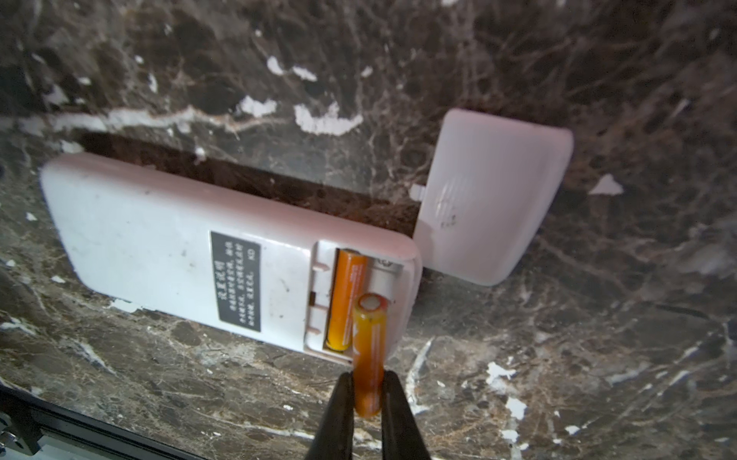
Which way the detached cover at (500, 161) moves to reach the dark label, left or right in the image: left.
Sliding the dark label over to the detached cover at (500, 161) would move it in the image in this vertical direction: up.
